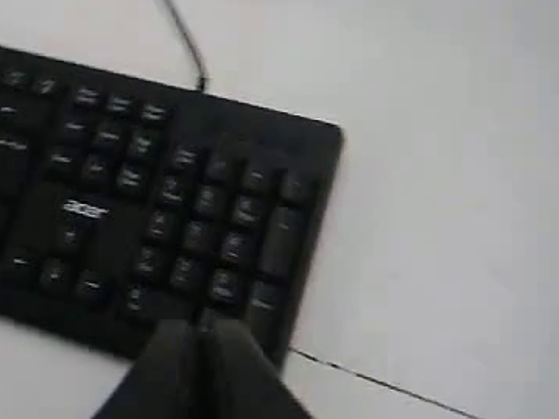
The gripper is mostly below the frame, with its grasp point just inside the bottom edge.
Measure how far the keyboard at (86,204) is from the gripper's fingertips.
around 27.5 centimeters
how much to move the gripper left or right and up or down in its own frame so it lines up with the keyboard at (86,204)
left 5.0 centimeters, down 6.4 centimeters
